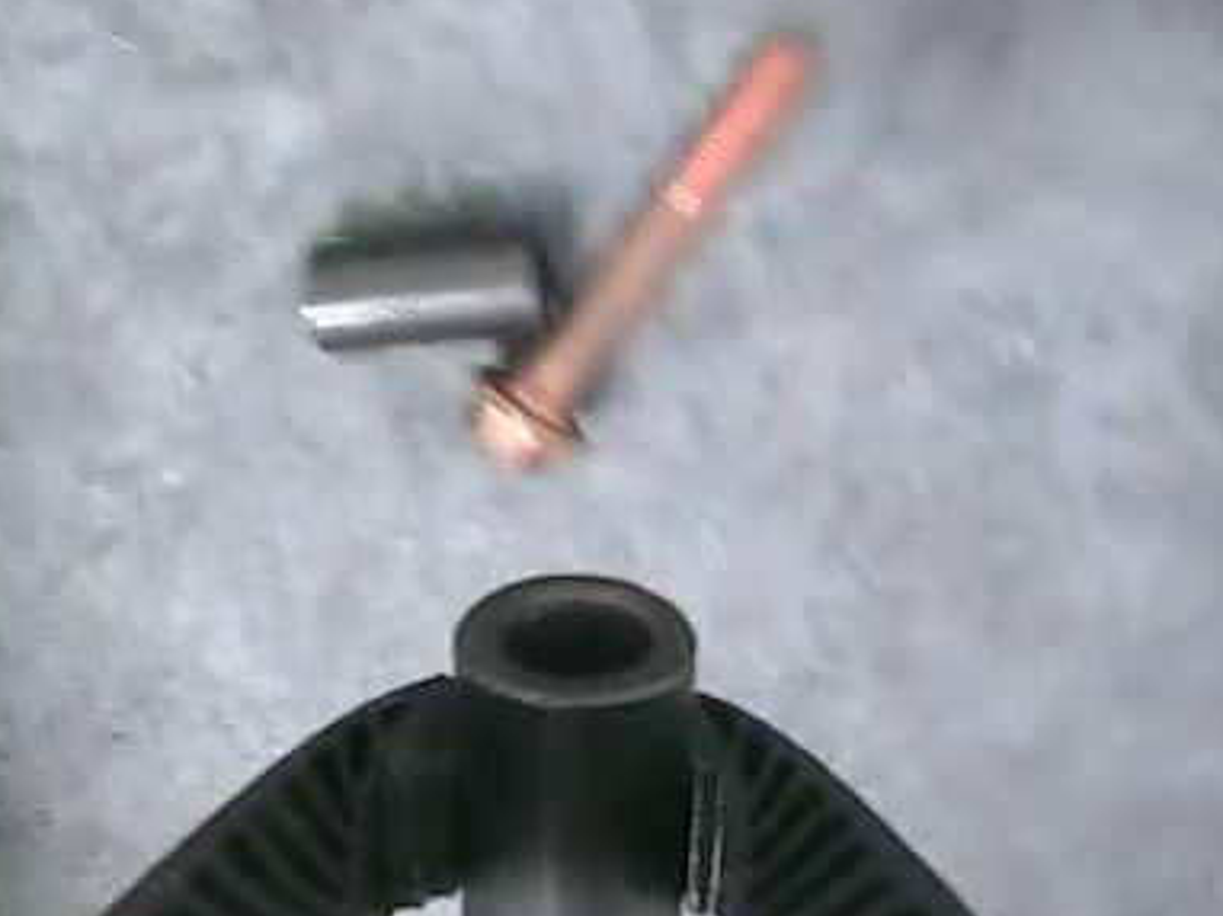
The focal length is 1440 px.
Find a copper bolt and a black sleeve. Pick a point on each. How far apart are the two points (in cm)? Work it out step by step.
Copper bolt: pixel (641, 254), depth ≈ 20.9 cm
Black sleeve: pixel (568, 831), depth ≈ 11.7 cm
Difference in the image plane ≈ 6.2 cm
Depth difference = 20.9 - 11.7 = 9.2 cm
Distance = √(difference in the image plane² + depth difference²) = √(6.2² + 9.2²) = 11.1 cm
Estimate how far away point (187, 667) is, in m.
0.25
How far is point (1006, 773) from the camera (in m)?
0.24
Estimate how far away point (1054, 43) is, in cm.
20.7
